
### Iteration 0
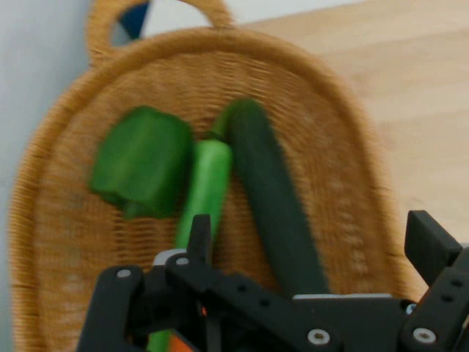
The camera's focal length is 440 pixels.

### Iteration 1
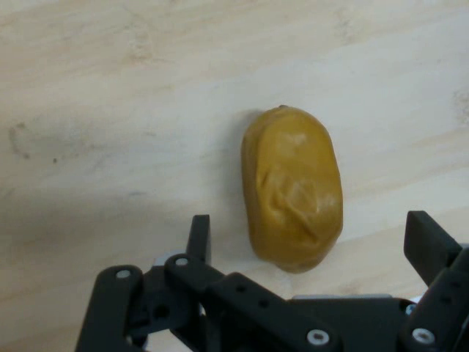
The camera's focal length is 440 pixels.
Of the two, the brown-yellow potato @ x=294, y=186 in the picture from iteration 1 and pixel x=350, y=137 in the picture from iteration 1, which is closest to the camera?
The brown-yellow potato @ x=294, y=186 in the picture from iteration 1
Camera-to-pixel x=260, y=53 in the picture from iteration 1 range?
25.1 cm
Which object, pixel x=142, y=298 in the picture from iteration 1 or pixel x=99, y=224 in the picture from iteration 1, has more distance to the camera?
Pixel x=99, y=224 in the picture from iteration 1
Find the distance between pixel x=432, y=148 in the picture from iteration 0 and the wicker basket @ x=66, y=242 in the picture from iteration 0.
30.1 cm
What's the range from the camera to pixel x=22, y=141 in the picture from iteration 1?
24.0 cm
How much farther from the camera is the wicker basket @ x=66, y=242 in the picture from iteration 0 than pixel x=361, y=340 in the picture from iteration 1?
25.4 cm
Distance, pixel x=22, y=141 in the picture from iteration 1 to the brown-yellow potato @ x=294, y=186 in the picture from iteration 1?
14.8 cm
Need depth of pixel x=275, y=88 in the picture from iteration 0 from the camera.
34.7 cm
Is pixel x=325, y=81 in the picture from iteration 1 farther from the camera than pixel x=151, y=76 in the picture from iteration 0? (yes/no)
No
